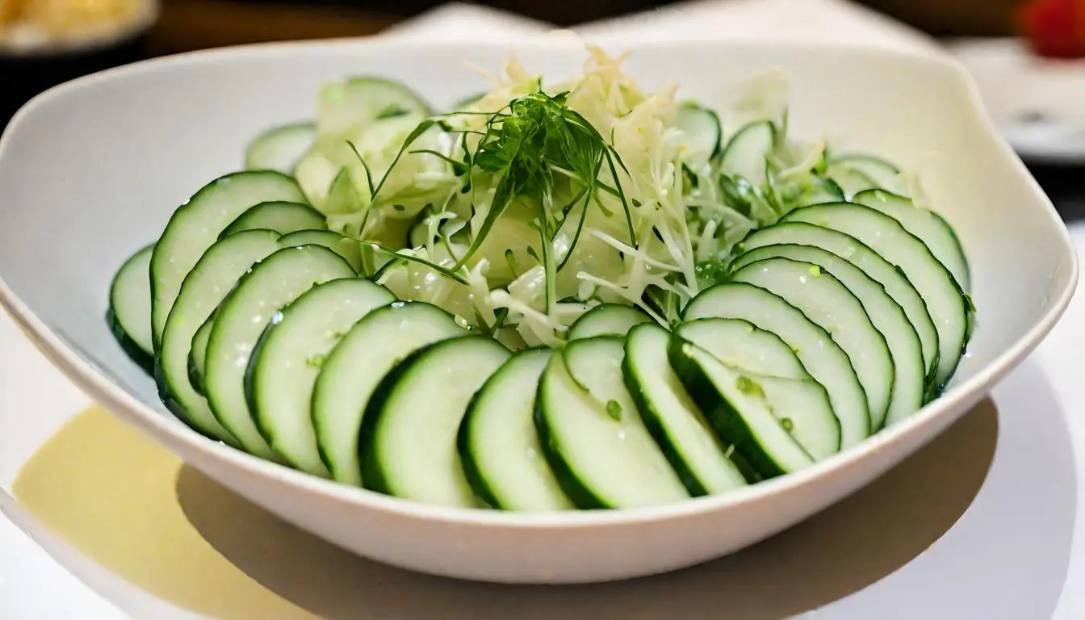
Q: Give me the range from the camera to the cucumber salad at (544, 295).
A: 29.8 cm
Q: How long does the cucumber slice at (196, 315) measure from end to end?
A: 4.3 cm
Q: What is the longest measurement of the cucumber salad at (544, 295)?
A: 19.8 cm
